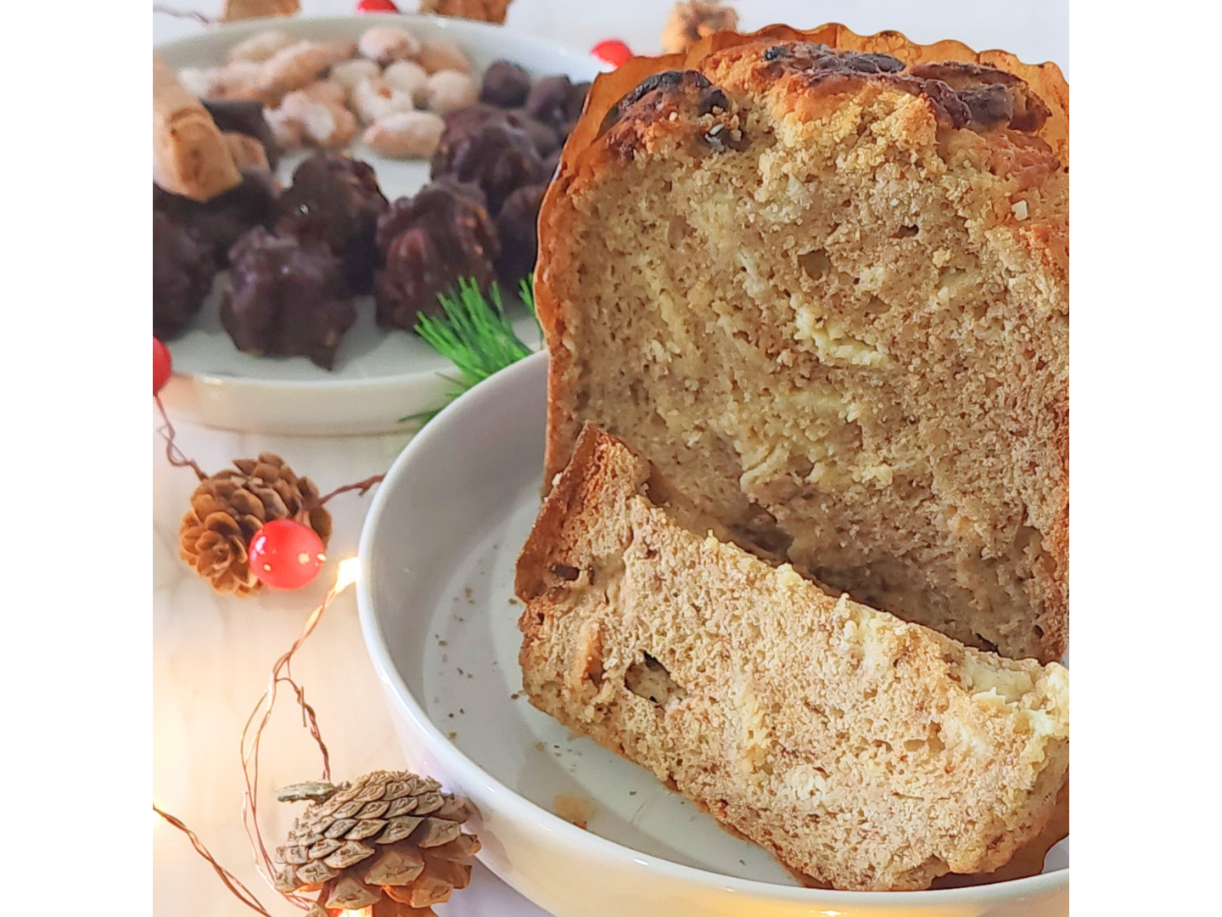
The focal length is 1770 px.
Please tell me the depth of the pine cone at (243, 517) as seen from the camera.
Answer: 47.1 cm.
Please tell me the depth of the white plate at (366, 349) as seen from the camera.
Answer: 54.0 cm.
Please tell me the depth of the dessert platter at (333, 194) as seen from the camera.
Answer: 55.0 cm.
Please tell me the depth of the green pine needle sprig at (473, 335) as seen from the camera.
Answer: 52.6 cm.
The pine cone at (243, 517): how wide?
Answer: 3.7 cm.
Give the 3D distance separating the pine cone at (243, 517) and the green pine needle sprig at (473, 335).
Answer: 9.5 cm.
